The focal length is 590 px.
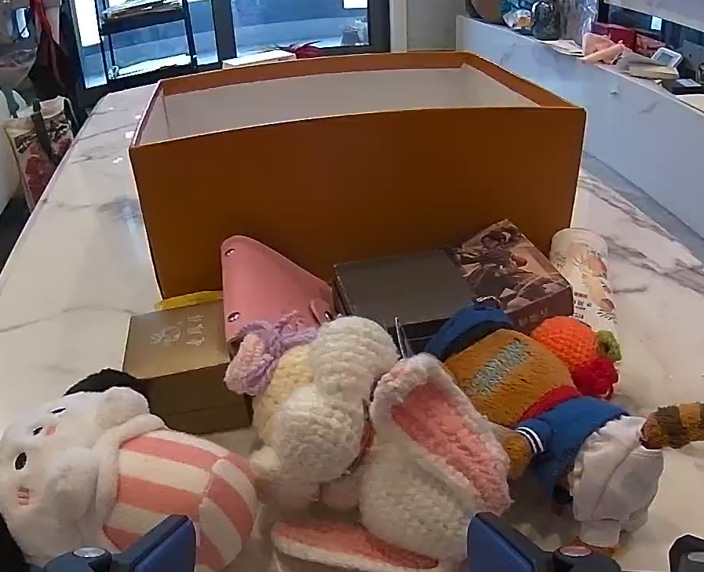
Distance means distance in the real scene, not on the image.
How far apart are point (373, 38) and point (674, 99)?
192.9 cm

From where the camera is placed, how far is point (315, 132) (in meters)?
0.333

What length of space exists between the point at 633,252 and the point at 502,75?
0.184 m

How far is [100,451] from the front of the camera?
0.192 meters

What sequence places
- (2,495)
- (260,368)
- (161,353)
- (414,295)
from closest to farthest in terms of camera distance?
(2,495)
(260,368)
(161,353)
(414,295)

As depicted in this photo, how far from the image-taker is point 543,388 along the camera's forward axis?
233 mm

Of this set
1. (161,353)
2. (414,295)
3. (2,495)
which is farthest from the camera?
(414,295)

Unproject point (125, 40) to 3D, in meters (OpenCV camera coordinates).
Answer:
(-1.094, -1.261, 2.576)

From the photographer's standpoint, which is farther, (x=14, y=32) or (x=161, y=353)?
(x=14, y=32)

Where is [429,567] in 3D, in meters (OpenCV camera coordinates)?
(0.031, 0.107, 0.204)

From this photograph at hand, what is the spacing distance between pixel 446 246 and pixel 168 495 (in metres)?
0.261

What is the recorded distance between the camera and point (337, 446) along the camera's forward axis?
0.207 m

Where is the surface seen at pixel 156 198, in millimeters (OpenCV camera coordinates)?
(-115, -54, 333)

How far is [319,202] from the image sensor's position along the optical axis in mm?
357

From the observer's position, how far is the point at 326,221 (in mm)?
364

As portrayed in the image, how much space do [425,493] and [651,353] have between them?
0.211 meters

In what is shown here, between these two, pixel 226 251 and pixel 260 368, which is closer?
pixel 260 368

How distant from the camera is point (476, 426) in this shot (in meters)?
0.203

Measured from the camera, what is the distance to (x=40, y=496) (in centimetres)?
17.8

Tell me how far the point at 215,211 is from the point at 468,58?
0.320 metres

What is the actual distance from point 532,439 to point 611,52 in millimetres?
1768

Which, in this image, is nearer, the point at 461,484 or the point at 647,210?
the point at 461,484

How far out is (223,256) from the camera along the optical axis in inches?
12.94
